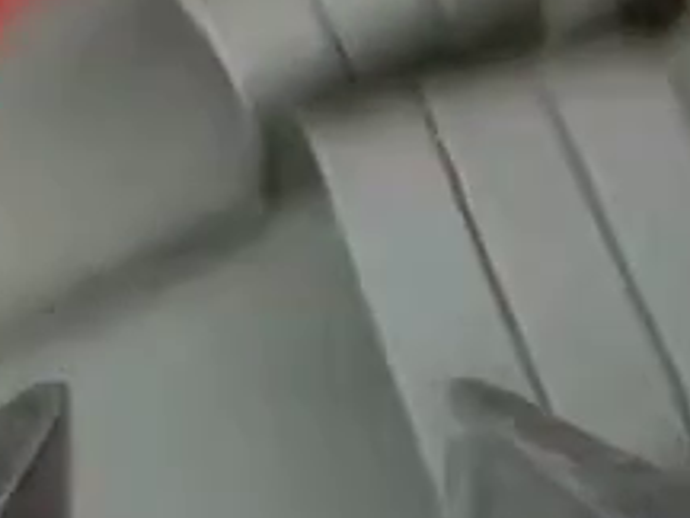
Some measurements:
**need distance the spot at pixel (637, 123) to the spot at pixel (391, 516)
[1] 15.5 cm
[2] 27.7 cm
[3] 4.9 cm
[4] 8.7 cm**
4

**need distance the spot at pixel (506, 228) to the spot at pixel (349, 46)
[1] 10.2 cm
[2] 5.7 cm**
2

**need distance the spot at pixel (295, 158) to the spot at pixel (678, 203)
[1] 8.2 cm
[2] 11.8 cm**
1

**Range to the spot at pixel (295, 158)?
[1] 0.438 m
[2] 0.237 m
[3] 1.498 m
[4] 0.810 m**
2

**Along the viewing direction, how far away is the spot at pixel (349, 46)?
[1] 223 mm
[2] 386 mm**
1

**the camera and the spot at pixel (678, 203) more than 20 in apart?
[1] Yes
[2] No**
2

